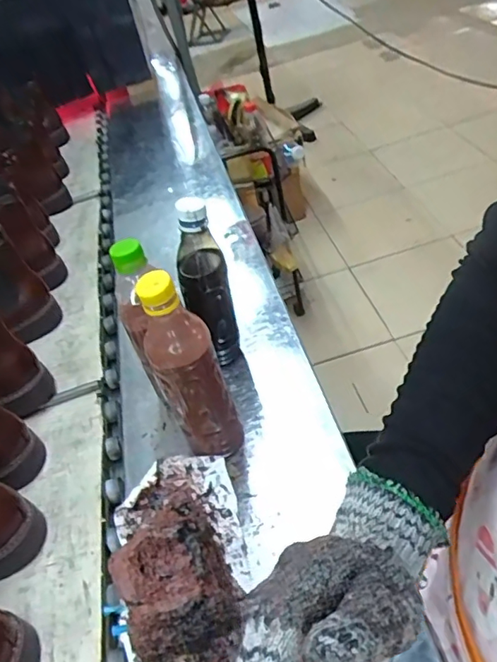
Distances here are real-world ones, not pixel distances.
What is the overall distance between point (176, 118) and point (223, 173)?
297 mm

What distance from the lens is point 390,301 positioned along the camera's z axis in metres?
1.75

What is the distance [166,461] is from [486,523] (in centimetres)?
31.3

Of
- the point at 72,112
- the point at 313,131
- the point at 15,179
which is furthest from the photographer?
the point at 313,131

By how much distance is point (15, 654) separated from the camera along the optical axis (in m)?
0.43

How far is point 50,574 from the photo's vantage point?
0.51 metres

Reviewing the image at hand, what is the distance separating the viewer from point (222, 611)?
37.0 centimetres

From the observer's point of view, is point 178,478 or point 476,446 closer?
point 476,446

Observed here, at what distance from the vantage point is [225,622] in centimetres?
37.6

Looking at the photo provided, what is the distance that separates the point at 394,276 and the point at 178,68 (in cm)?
96.4

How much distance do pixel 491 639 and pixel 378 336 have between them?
1.36 meters

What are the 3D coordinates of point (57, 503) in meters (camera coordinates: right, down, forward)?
(-0.209, 0.189, 0.570)

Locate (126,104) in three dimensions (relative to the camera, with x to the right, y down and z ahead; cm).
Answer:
(-32.9, -61.3, 140.5)

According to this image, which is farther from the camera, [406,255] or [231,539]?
[406,255]

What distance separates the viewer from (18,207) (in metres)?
0.81

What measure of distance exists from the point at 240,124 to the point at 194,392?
109.7 centimetres

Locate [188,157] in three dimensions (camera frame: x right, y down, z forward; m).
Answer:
(-0.146, -0.426, 1.274)

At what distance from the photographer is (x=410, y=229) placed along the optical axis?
1.96m

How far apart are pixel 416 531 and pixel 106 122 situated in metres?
1.38

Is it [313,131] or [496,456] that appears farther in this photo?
[313,131]

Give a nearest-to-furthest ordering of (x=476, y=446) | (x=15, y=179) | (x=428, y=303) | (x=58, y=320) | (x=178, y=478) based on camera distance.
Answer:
1. (x=476, y=446)
2. (x=178, y=478)
3. (x=58, y=320)
4. (x=15, y=179)
5. (x=428, y=303)

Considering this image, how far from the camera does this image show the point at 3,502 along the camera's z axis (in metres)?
0.50

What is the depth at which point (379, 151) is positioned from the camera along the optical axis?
8.131 ft
